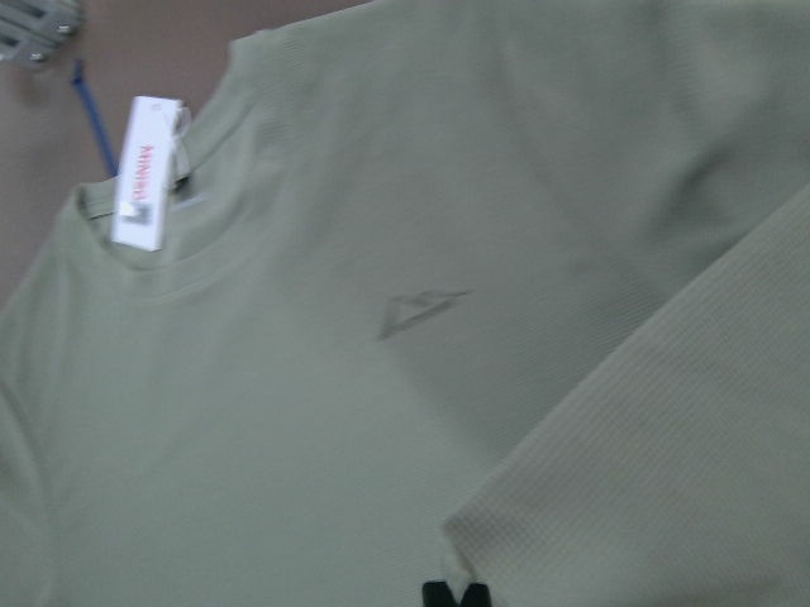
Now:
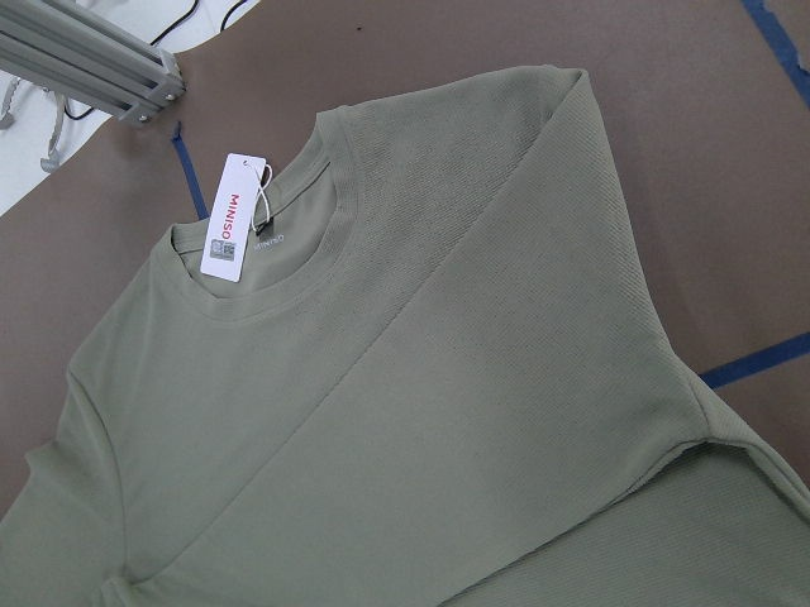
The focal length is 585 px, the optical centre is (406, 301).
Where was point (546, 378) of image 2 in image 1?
[517, 359]
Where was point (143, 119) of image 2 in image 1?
[37, 58]
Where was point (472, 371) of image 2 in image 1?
[430, 351]
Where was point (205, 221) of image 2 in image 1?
[114, 180]
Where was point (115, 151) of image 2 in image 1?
[11, 97]
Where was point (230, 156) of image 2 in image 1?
[137, 99]
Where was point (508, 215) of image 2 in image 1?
[467, 159]
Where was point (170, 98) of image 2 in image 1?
[65, 30]
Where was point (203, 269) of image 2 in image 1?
[115, 238]
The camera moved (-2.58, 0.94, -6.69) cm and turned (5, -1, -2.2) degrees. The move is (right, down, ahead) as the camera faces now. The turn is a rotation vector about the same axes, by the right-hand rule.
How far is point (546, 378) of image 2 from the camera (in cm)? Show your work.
In image 1: (517, 359)
Lens distortion: small
Corrected for the turn = (517, 359) rotated by (-5, 1, 2.2) degrees = (526, 416)
Disparity in y = 416 - 378 = 38 px
Pixels from centre = 416 - 301 = 115 px
Depth = (focal length * move down - pixels from centre * move ahead) / disparity = (585 * 0.94 - 115 * (-6.69)) / 38 = (549.9 - (-769.35)) / 38 = 1319.25 / 38 = 34.7 cm
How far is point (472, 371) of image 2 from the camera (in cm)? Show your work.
In image 1: (430, 351)
Lens distortion: small
Corrected for the turn = (430, 351) rotated by (-5, 1, 2.2) degrees = (438, 404)
Disparity in x = 438 - 472 = -34 px
Pixels from centre = 438 - 406 = 32 px
Depth = (focal length * move right - pixels from centre * move ahead) / disparity = (585 * (-2.58) - 32 * (-6.69)) / (-34) = (-1509.3 - (-214.08)) / (-34) = -1295.22 / (-34) = 38.1 cm
